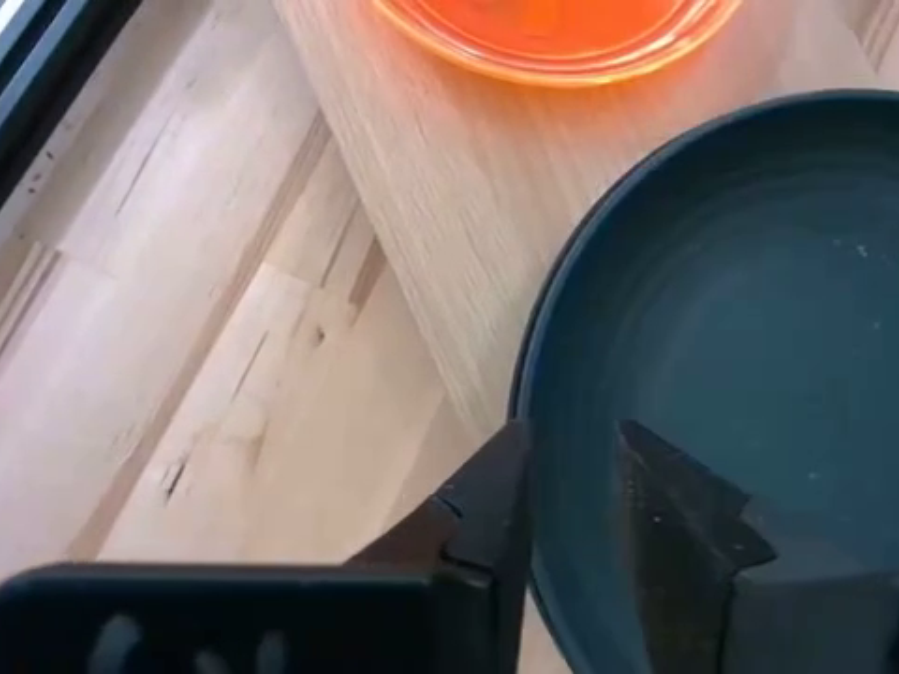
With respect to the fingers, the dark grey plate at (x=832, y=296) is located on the right.
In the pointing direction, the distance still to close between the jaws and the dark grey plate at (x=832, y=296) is 3.2 in.
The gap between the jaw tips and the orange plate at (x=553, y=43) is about 6.5 in.
